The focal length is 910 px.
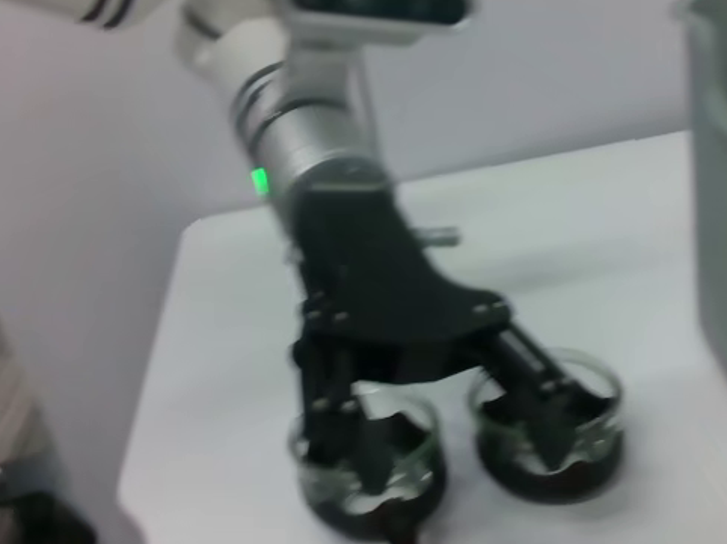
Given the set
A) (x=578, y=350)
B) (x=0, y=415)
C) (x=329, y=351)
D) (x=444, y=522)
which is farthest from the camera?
(x=0, y=415)

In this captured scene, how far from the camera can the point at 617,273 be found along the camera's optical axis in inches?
24.59

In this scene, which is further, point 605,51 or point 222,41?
point 605,51

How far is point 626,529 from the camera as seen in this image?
1.375 feet

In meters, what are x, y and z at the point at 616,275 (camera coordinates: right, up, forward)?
(0.174, -0.002, 0.625)

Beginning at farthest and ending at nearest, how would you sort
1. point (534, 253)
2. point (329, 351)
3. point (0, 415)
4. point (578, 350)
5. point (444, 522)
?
point (0, 415) → point (534, 253) → point (578, 350) → point (444, 522) → point (329, 351)

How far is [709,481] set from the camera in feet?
1.433

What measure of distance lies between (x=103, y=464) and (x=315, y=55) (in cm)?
69.0

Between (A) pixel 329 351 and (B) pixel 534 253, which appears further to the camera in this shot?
(B) pixel 534 253

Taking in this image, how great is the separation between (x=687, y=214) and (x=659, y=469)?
0.291 meters

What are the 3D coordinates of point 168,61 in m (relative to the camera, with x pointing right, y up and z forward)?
(-0.163, 0.177, 0.784)

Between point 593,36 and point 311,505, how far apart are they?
532 mm

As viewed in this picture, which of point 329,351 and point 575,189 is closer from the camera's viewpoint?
point 329,351

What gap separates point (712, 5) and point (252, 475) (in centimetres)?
35.5

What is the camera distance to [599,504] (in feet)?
1.429

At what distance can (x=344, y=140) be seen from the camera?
0.447 metres

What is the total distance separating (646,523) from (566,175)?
426 millimetres

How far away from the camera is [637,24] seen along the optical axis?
0.800 meters

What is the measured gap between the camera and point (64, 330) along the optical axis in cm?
91.7

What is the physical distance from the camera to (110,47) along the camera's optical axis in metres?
0.777

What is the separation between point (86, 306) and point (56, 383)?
104mm

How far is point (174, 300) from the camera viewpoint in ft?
2.343

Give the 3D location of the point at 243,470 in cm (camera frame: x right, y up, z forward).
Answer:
(-6.7, -11.1, 51.0)
